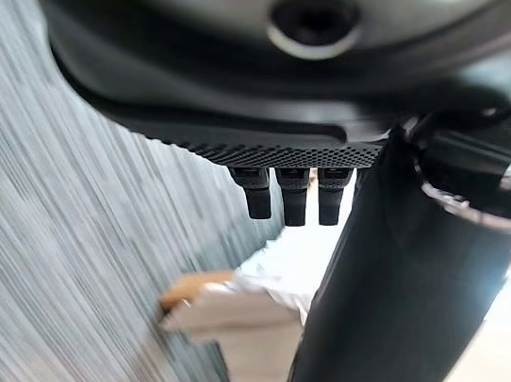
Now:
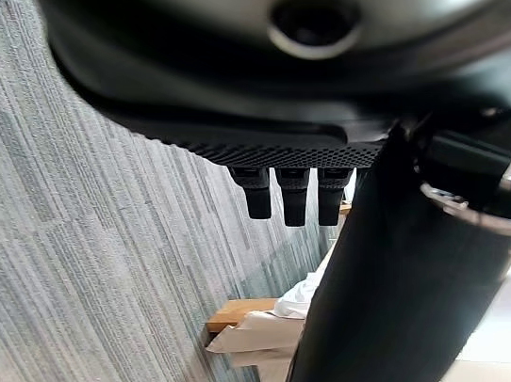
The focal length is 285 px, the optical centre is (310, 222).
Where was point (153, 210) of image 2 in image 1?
[82, 175]
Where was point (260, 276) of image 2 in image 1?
[217, 247]
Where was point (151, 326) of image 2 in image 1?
[92, 305]
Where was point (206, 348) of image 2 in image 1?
[160, 325]
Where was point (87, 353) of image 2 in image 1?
[19, 341]
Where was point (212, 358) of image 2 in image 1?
[168, 335]
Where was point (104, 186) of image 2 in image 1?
[16, 147]
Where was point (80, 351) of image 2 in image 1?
[8, 338]
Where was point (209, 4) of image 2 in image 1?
on the gripper
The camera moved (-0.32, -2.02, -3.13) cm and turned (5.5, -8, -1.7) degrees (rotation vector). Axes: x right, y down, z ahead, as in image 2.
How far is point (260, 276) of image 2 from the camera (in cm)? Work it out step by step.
Match in image 1: (217, 247)
Lens distortion: small
Corrected for the turn = (217, 247) rotated by (-5.5, 8, 1.7) degrees = (257, 271)
Disparity in y = 271 - 276 = -5 px, too small to triangulate
Estimated depth ≈ 116.6 cm
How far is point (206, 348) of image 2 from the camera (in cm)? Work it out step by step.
Match in image 1: (160, 325)
Lens distortion: small
Corrected for the turn = (160, 325) rotated by (-5.5, 8, 1.7) degrees = (200, 346)
Disparity in x = 200 - 206 = -6 px, too small to triangulate
Estimated depth ≈ 86.7 cm
